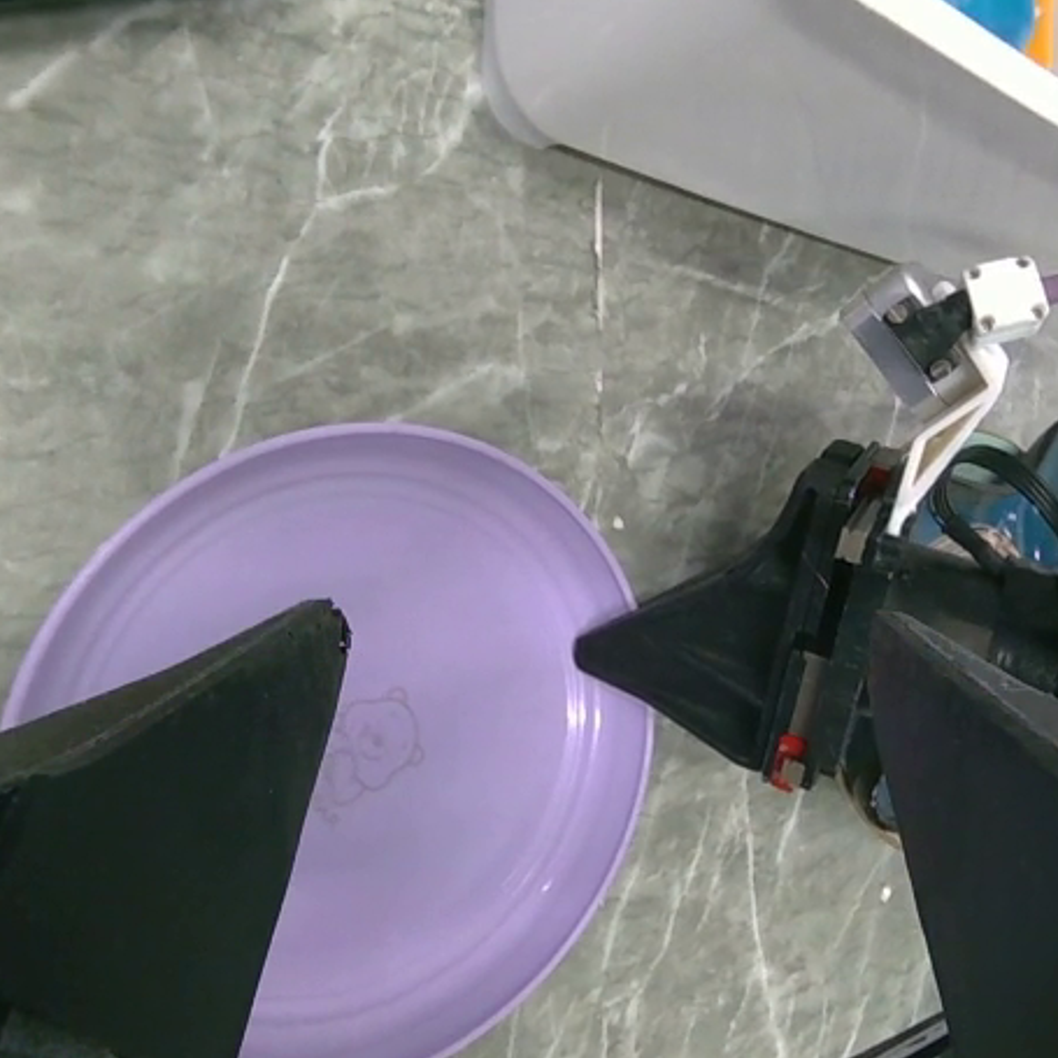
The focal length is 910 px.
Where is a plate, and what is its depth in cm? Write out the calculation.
Position in the image: (482, 780)
Endpoints: (195, 475), (541, 979)
Span in pixels = sqrt((541 - 195)^2 + (979 - 475)^2) = 611 px
Physical span: about 19.5 cm
Distance from the camera = focal length * physical span / span in pixels = 910 * 19.5 / 611 = 29.0 cm
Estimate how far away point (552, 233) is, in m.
0.348
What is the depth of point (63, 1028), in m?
0.080
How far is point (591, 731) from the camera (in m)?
0.334
